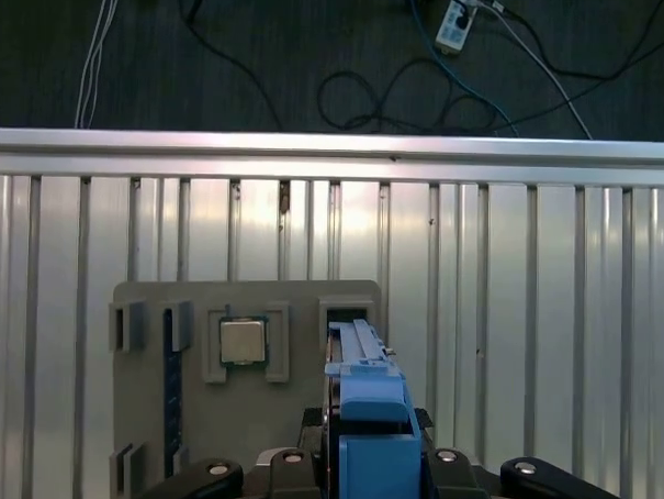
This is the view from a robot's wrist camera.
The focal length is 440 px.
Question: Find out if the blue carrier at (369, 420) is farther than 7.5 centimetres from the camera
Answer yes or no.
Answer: Yes.

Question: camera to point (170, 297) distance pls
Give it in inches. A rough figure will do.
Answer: 13 inches.

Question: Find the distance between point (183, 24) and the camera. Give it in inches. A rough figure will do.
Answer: 48 inches.

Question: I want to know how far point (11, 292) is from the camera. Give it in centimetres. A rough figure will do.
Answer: 34 centimetres.

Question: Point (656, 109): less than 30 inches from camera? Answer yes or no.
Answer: No.

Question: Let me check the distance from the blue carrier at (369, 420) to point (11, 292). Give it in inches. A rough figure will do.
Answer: 14 inches.

